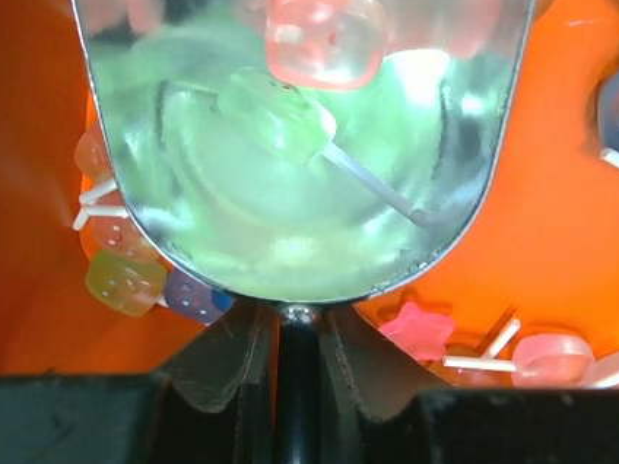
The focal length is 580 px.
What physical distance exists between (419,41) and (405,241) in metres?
0.033

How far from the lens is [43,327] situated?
147mm

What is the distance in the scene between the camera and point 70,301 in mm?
159

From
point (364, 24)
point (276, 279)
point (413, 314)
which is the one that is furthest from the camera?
point (413, 314)

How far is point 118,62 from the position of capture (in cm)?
8.6

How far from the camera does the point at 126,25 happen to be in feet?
0.273

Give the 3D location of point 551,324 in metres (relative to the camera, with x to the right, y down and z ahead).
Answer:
(0.067, 0.026, 0.161)

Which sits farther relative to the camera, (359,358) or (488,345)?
(488,345)

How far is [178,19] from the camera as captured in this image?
0.083 metres

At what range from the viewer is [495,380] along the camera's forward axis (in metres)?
0.169

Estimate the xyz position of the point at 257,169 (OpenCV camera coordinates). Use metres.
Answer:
(-0.008, -0.010, 0.093)

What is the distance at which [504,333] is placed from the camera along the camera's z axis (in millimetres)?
163

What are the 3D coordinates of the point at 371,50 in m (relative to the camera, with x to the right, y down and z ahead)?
(0.009, -0.026, 0.081)

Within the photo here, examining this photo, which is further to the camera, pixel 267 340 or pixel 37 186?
pixel 37 186

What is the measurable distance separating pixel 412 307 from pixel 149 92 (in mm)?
98

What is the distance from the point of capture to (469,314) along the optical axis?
0.536ft

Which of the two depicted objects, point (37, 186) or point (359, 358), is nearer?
point (359, 358)

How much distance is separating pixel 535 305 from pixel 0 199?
13.4 centimetres

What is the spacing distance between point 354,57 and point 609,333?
122 mm

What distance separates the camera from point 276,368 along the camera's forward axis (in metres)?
0.101

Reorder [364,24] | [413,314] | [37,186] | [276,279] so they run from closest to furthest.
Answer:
[364,24] → [276,279] → [37,186] → [413,314]
